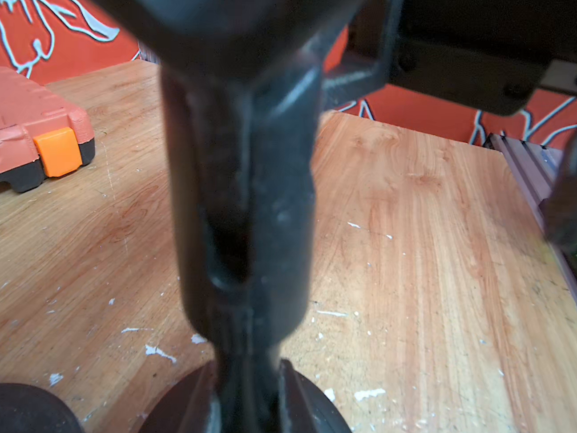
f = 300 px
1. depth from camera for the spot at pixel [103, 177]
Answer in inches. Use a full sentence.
The depth of the spot at pixel [103, 177] is 11 in.
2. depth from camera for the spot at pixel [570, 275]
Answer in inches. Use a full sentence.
The depth of the spot at pixel [570, 275] is 12 in.
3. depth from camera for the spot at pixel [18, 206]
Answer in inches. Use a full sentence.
The depth of the spot at pixel [18, 206] is 9 in.
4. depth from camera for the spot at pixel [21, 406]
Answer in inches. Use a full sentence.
The depth of the spot at pixel [21, 406] is 5 in.
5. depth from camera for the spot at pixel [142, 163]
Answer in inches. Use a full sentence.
The depth of the spot at pixel [142, 163] is 13 in.
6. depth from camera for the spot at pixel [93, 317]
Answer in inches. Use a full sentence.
The depth of the spot at pixel [93, 317] is 7 in.
